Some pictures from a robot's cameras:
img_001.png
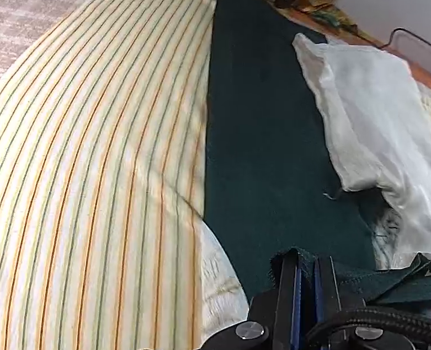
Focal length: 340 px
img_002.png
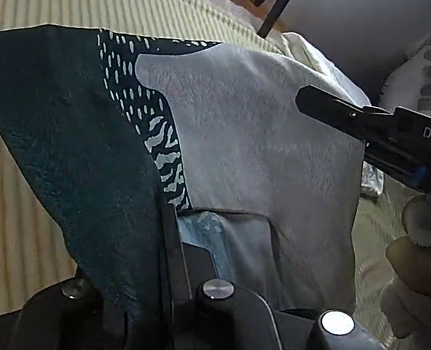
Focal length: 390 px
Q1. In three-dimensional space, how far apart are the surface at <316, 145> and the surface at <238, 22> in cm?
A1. 32.3

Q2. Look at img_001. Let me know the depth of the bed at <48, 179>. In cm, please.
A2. 17.2

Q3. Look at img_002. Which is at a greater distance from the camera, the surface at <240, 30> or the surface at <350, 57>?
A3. surface at <350, 57>

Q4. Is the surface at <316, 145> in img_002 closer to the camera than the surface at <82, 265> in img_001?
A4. no

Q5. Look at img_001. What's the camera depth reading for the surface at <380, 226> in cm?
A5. 21.9

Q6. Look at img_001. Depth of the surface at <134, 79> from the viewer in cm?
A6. 23.1

